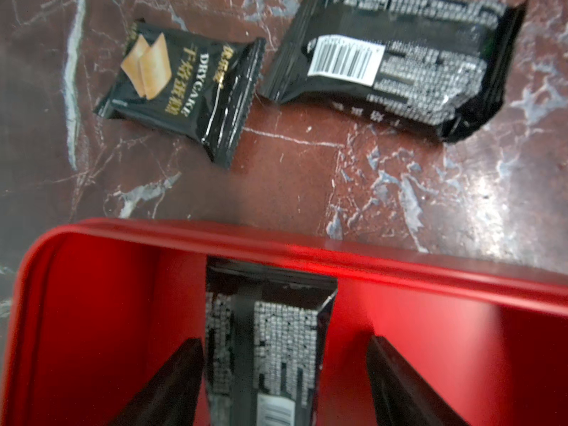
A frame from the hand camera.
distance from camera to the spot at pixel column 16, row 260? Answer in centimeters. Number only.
15.4
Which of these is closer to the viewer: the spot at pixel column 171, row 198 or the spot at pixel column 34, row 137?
spot at pixel column 171, row 198
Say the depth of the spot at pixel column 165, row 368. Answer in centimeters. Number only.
7.6
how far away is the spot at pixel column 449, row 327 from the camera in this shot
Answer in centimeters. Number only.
9.3
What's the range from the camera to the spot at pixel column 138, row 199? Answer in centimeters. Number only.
13.3
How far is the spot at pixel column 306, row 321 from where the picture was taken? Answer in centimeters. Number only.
8.3
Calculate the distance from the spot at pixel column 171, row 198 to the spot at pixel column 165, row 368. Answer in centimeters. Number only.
7.8
